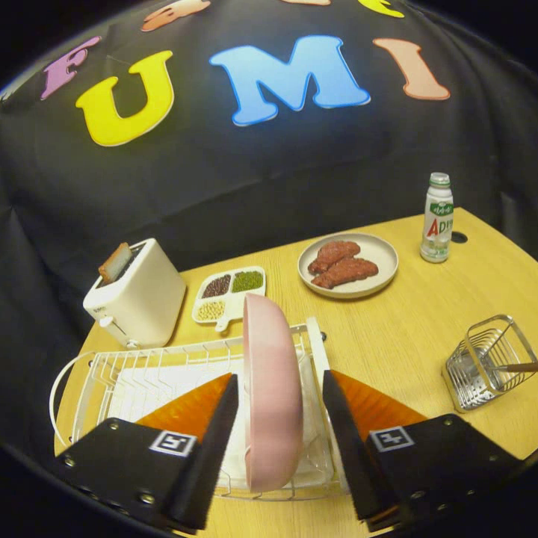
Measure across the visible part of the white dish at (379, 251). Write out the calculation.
Physical size ≈ 20.7 cm
Edges: (297, 265), (397, 265)
Apparent size = 397 - 297 = 100 px
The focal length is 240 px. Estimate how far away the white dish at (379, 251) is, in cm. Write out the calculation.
Distance = focal length · physical size / apparent size = 240 · 20.7 / 100 = 49.7 cm
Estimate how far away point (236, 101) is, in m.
0.44
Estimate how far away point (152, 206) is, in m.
0.58
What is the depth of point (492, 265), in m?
0.36
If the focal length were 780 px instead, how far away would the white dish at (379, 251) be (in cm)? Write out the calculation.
Distance = focal length · physical size / apparent size = 780 · 20.7 / 100 = 161.5 cm
